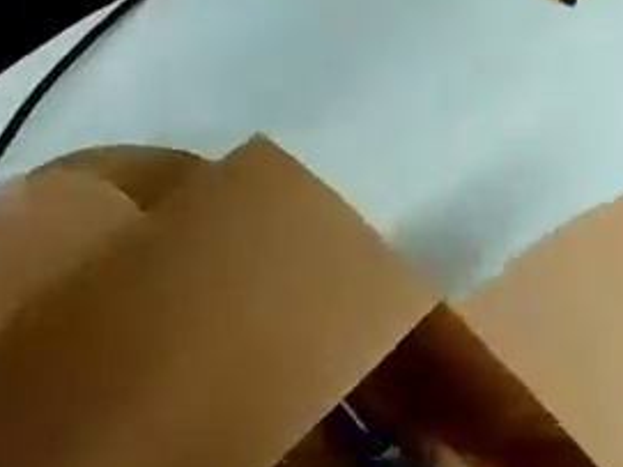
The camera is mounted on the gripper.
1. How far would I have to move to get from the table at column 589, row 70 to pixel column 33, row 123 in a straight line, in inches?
Somewhere around 10.4 in.
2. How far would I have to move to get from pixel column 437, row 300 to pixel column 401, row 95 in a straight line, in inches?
Somewhere around 5.3 in.
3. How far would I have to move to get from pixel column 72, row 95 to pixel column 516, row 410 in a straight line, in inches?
Somewhere around 7.2 in.
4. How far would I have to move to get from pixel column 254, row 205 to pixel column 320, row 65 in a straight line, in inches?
Somewhere around 5.0 in.
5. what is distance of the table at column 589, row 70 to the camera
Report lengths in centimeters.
Roughly 21.9 cm.
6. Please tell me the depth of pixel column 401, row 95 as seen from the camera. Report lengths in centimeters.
Pixel column 401, row 95 sits about 19.0 cm away.
